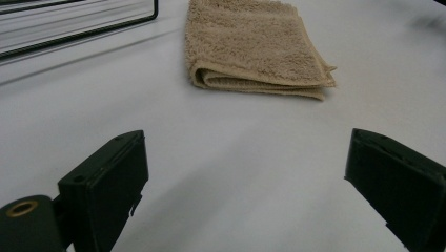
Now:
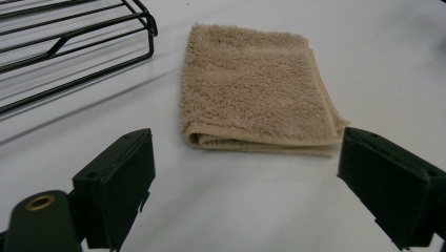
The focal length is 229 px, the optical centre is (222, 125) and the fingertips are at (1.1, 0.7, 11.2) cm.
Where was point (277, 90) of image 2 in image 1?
[271, 43]
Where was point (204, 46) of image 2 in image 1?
[204, 7]
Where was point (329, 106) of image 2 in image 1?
[317, 56]
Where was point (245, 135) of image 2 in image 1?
[245, 74]
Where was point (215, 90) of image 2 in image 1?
[216, 40]
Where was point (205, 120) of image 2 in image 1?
[210, 58]
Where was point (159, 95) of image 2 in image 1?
[164, 47]
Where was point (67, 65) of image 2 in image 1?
[76, 22]
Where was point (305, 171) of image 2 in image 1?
[299, 110]
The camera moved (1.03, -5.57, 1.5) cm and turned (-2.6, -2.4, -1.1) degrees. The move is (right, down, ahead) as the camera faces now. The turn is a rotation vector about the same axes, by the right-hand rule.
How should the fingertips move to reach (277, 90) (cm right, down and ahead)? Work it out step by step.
Same point in image 1: (271, 43)
Lens distortion: small
With the camera's turn undone = (271, 43) rotated by (2.6, 2.4, 1.1) degrees = (284, 31)
Disparity in y = 31 - 90 = -59 px
Pixels from centre = 31 - 125 = -94 px
Depth = (focal length * move down - pixels from centre * move ahead) / disparity = (229 * (-5.57) - (-94) * 1.5) / (-59) = (-1275.53 - (-141)) / (-59) = -1134.53 / (-59) = 19.2 cm
Right of the camera = (x - centre x) * depth / focal length = (277 - 222) * 19.2 / 229 = 4.6 cm
Down from the camera = (y - centre y) * depth / focal length = (90 - 125) * 19.2 / 229 = -2.9 cm
Offset = (right, down, depth) - fingertips = (4.6, -2.9, 19.2) - (1.1, 0.7, 11.2) = (3.5, -3.6, 8.0) cm
Would the fingertips close on that exact spot? no
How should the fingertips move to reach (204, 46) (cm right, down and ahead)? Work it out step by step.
Same point in image 1: (204, 7)
Lens distortion: small
With the camera's turn undone = (204, 7) rotated by (2.6, 2.4, 1.1) degrees = (216, -6)
Disparity in y = -6 - 46 = -52 px
Pixels from centre = -6 - 125 = -131 px
Depth = (focal length * move down - pixels from centre * move ahead) / disparity = (229 * (-5.57) - (-131) * 1.5) / (-52) = (-1275.53 - (-196.5)) / (-52) = -1079.03 / (-52) = 20.8 cm
Right of the camera = (x - centre x) * depth / focal length = (204 - 222) * 20.8 / 229 = -1.6 cm
Down from the camera = (y - centre y) * depth / focal length = (46 - 125) * 20.8 / 229 = -7.2 cm
Offset = (right, down, depth) - fingertips = (-1.6, -7.2, 20.8) - (1.1, 0.7, 11.2) = (-2.7, -7.9, 9.6) cm
Would the fingertips close on that exact spot? no
